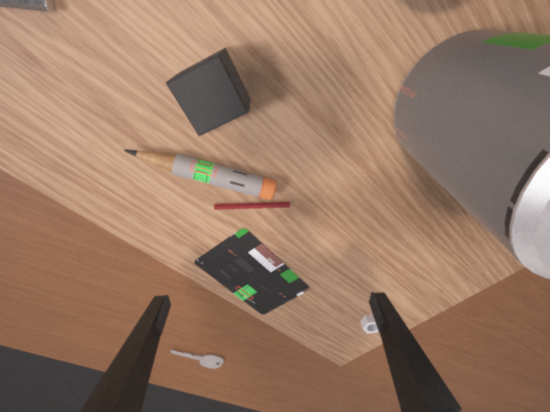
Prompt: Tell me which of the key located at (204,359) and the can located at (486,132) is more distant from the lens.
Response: key

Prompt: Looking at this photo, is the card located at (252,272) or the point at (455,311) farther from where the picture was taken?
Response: point at (455,311)

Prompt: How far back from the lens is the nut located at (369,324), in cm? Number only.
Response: 27.7

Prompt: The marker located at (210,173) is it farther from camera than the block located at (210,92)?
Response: yes

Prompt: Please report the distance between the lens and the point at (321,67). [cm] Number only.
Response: 16.6

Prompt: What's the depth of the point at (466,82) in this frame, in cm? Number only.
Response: 12.2

